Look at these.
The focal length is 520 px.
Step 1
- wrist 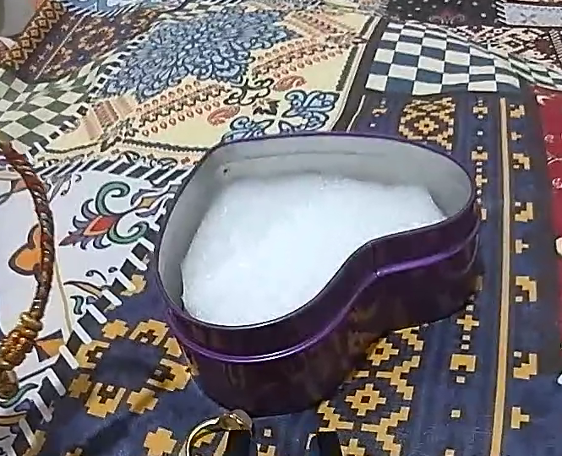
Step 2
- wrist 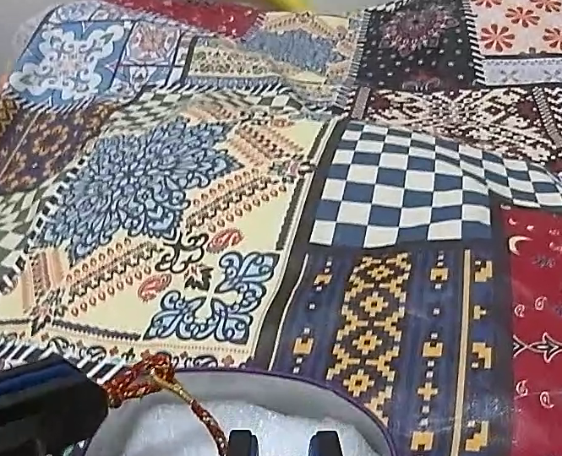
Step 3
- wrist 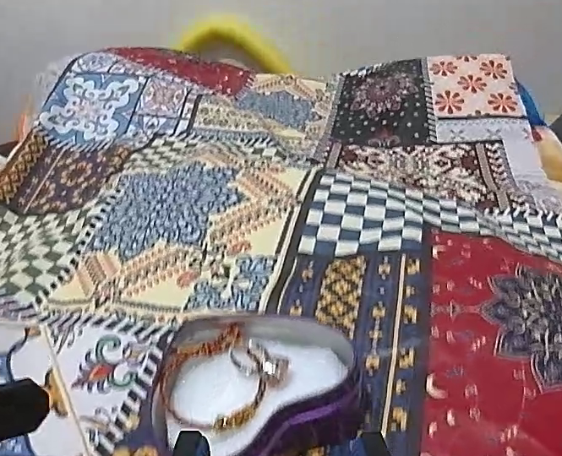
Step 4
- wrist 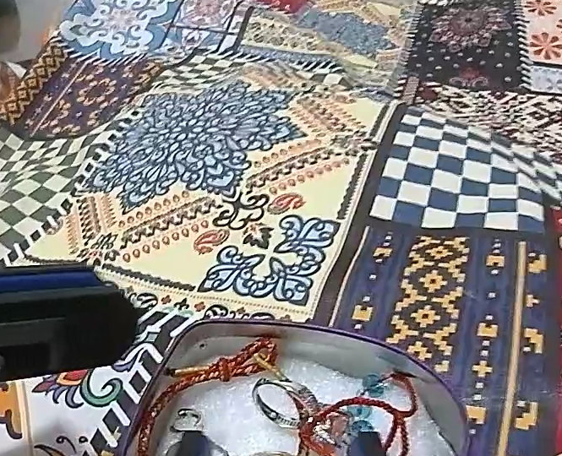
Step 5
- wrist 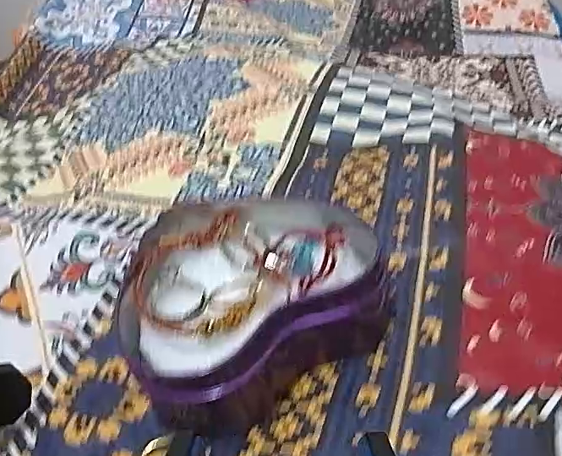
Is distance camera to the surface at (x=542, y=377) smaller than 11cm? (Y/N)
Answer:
N
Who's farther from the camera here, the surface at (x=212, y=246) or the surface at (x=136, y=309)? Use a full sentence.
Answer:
Of the pair the surface at (x=212, y=246) and the surface at (x=136, y=309), the one farther out is the surface at (x=212, y=246).
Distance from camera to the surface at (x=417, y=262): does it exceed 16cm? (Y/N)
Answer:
Y
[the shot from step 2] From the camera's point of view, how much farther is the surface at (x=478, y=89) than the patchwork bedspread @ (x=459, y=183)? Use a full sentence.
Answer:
The surface at (x=478, y=89) is more remote from the camera than the patchwork bedspread @ (x=459, y=183) by 25.5cm.
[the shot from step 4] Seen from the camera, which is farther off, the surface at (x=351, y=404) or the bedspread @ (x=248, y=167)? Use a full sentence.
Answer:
Of the surface at (x=351, y=404) and the bedspread @ (x=248, y=167), the more distant from the viewpoint is the bedspread @ (x=248, y=167).
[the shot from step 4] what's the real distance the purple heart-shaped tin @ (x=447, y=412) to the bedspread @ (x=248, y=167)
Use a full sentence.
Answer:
The direct distance between the purple heart-shaped tin @ (x=447, y=412) and the bedspread @ (x=248, y=167) works out to 18.1cm.
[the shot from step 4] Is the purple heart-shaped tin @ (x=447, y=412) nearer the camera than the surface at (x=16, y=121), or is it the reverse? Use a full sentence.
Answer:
Of the two, the purple heart-shaped tin @ (x=447, y=412) and the surface at (x=16, y=121), the one nearest the camera is the purple heart-shaped tin @ (x=447, y=412).
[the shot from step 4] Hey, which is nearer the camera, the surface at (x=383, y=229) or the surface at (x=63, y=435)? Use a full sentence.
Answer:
Comparing how far the surface at (x=383, y=229) and the surface at (x=63, y=435) are from the camera, the nearer is the surface at (x=63, y=435).
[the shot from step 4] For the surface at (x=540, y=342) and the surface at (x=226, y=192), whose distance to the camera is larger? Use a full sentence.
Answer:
Comparing the surface at (x=540, y=342) with the surface at (x=226, y=192), the object at greater depth is the surface at (x=226, y=192).
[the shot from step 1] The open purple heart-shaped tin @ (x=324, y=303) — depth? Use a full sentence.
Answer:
As far as I can tell, the open purple heart-shaped tin @ (x=324, y=303) is 12.5cm from the camera.
